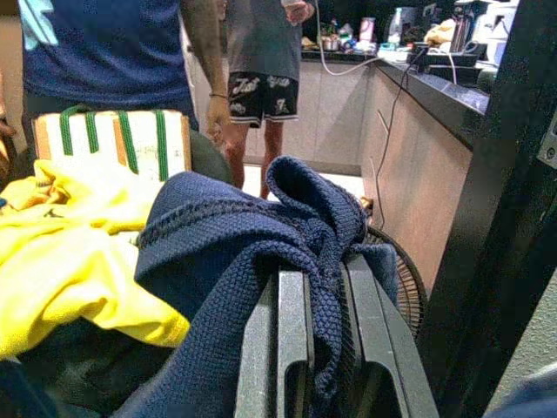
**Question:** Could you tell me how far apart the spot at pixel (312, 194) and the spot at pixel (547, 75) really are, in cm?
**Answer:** around 23.0 centimeters

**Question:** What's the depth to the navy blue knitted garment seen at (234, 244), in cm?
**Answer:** around 9.3 centimeters

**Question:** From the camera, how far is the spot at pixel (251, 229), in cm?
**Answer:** around 8.9 centimeters

